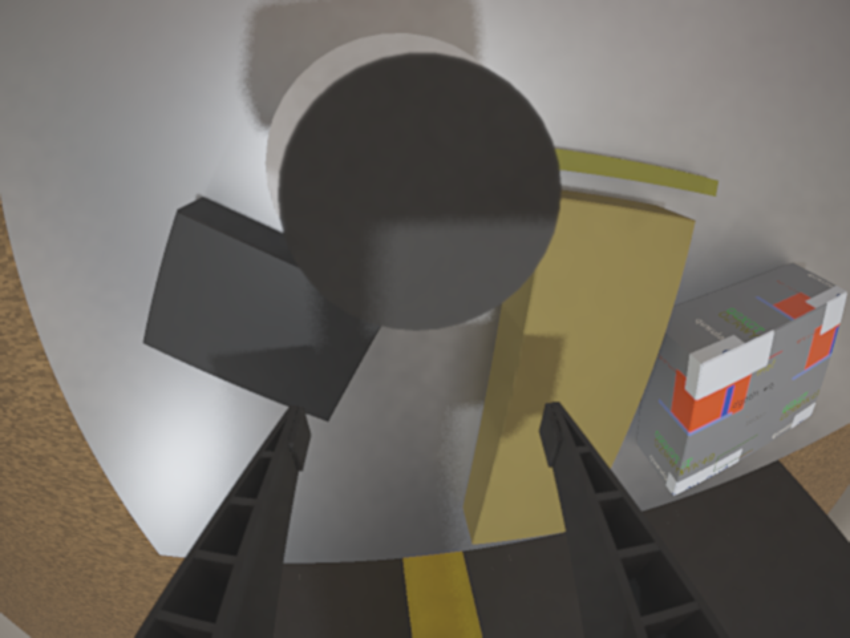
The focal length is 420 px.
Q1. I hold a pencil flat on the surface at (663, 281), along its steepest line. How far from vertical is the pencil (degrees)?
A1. 90

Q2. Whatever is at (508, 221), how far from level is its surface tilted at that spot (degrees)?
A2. 0

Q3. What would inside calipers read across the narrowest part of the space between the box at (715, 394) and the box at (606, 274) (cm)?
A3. 1

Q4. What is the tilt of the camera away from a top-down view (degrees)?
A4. 27

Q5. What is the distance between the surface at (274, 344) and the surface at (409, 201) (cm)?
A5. 14

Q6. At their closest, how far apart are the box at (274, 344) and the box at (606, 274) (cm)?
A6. 5

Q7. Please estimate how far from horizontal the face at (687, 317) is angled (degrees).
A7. 90

